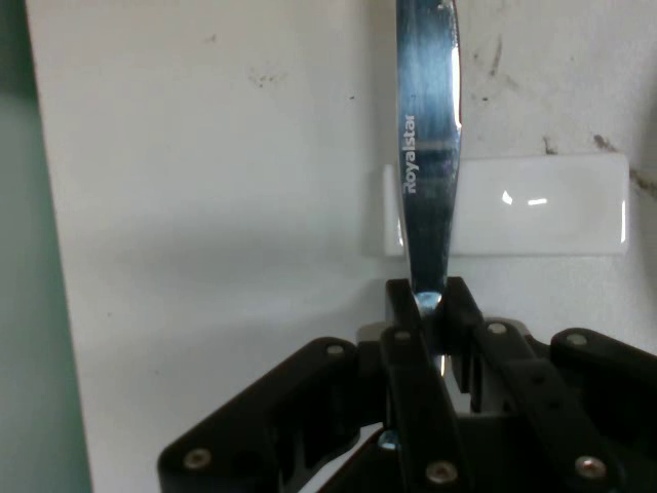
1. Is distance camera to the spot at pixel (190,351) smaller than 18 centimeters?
no
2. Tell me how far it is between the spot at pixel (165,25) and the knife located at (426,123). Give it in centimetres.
11.0 centimeters
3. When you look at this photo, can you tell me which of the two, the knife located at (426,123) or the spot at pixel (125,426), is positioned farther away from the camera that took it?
the spot at pixel (125,426)
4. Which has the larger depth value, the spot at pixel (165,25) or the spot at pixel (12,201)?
the spot at pixel (12,201)
